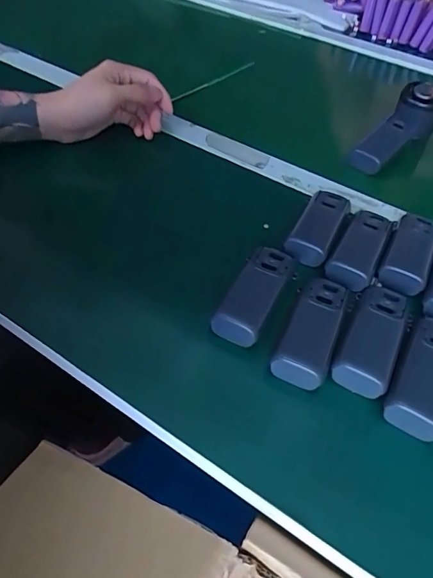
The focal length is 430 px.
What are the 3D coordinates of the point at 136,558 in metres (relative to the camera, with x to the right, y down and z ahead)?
(-0.051, 0.171, 0.276)

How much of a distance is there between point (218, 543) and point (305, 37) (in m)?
0.839

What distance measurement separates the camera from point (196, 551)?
0.862ft

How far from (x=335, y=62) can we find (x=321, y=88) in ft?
0.380

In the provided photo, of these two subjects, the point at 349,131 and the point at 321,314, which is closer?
the point at 321,314

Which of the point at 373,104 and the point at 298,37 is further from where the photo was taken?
the point at 373,104

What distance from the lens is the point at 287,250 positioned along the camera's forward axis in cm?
39.8

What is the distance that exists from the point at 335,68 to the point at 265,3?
0.617 feet

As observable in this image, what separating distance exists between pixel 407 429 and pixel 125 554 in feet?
0.680

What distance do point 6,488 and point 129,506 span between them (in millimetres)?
124

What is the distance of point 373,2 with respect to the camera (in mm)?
801

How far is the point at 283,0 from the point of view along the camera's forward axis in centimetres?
83.6

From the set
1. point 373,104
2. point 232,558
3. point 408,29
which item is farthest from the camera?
point 373,104

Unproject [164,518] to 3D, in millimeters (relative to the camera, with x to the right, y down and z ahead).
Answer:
(-34, 152, 288)

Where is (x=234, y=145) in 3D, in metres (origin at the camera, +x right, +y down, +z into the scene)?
(0.022, -0.175, 0.527)

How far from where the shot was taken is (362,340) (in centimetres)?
33.1

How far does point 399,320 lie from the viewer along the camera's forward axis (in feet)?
1.127

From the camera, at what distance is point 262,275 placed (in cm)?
36.8

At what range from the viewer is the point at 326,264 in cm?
38.5

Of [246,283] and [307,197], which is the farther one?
[307,197]

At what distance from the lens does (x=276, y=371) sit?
322mm

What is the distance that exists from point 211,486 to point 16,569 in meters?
0.149

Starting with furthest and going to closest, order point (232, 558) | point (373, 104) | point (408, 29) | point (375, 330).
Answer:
point (373, 104)
point (408, 29)
point (375, 330)
point (232, 558)
